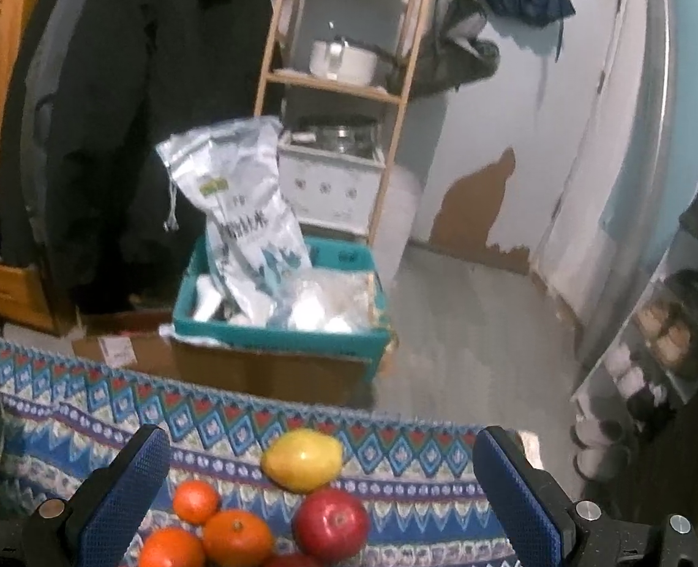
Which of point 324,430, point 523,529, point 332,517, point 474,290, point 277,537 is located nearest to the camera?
point 523,529

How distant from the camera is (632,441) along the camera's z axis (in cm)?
83.8

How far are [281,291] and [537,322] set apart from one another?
49.12 inches

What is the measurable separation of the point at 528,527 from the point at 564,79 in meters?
1.81

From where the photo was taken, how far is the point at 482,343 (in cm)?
126.3

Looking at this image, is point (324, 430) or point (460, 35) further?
point (460, 35)

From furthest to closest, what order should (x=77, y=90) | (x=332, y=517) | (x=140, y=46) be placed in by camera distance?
1. (x=140, y=46)
2. (x=77, y=90)
3. (x=332, y=517)

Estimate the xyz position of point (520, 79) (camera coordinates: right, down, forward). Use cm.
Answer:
(72.6, -87.3, 131.3)

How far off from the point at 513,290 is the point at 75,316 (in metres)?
1.73

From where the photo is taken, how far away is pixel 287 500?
1.103 ft

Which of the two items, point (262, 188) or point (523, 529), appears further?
point (262, 188)

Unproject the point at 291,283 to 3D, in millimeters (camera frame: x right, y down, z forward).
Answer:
(-95, 0, 619)

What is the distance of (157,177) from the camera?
23.44 inches

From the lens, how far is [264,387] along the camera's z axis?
62.6 centimetres

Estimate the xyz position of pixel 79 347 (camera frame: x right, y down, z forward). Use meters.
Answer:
(-0.591, 0.126, 0.671)

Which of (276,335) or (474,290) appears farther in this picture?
(474,290)

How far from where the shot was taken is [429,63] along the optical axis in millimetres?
715

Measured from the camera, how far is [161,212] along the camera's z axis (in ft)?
2.04

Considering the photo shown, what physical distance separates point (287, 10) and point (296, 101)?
27.6 centimetres

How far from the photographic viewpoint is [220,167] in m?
0.56

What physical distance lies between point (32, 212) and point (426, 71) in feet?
2.82

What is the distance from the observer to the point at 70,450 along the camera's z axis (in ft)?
0.94

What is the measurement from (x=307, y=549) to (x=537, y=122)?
1.72 metres
